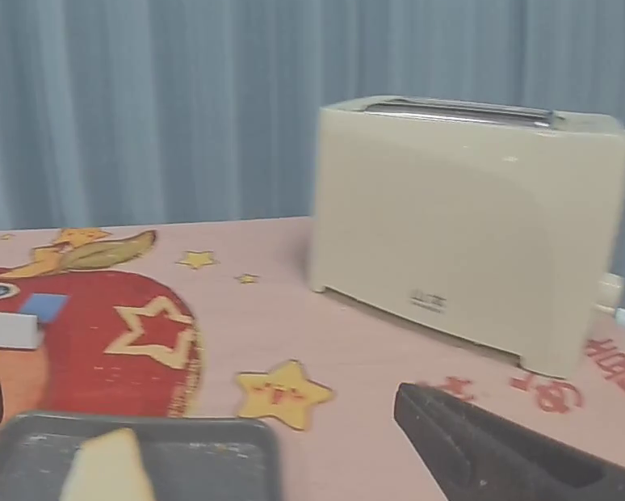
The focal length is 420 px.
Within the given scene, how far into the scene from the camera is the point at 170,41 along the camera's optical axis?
817 mm

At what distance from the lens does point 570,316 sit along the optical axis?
0.872 ft

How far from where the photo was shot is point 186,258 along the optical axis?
16.73 inches

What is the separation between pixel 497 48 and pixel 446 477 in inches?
45.75

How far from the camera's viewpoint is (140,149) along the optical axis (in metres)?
0.91

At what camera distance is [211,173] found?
0.97 metres

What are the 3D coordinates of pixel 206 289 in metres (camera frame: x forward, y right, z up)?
(0.374, -0.094, -0.037)

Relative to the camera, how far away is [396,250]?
318 mm

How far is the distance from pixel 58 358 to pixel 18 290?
12.3 centimetres

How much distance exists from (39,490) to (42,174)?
0.96 metres

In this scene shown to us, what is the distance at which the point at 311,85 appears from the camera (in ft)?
3.05

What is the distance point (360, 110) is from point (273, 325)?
0.18m

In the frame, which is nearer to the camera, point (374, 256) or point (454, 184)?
point (454, 184)

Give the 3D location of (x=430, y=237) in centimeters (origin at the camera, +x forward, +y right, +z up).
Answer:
(29.8, 8.2, 0.7)

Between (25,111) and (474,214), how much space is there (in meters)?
1.01

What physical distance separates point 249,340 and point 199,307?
0.06 meters

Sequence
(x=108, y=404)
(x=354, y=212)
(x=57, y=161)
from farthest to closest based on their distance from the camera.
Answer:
(x=57, y=161) > (x=354, y=212) > (x=108, y=404)

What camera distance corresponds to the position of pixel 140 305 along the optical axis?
341 mm

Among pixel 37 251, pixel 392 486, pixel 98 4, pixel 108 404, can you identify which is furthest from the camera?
pixel 98 4

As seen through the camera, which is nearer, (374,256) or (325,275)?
(374,256)

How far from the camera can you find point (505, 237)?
269 mm

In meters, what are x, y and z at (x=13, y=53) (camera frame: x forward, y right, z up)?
(0.750, -0.692, 0.457)

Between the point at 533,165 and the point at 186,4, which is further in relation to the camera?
the point at 186,4
